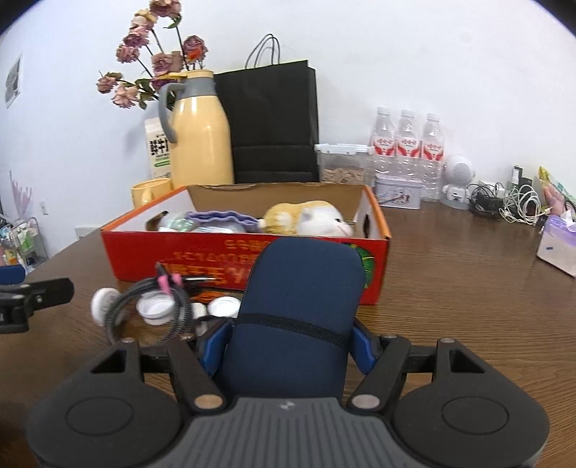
From this vantage point, how far off is the red cardboard box at pixel (143, 252)? Reply in plain English.
26.8 centimeters.
Assess if the dark blue zippered case at pixel (302, 313) is at a larger distance from the camera than the spot at pixel (394, 246). True or false?
False
Is the camera more than 10 centimeters away from the spot at pixel (469, 310)? True or false?
True
Estimate how far from the lens the plush toy at pixel (309, 217) is. Reply in plain English.
Looks like 29.4 centimeters.
Does the camera see the spot at pixel (401, 317) from a shorter distance than the spot at pixel (299, 159)? True or false?
True
Tell me the distance between the camera and the spot at pixel (511, 301). Reply in plain English.
Somewhere near 23.3 centimeters.
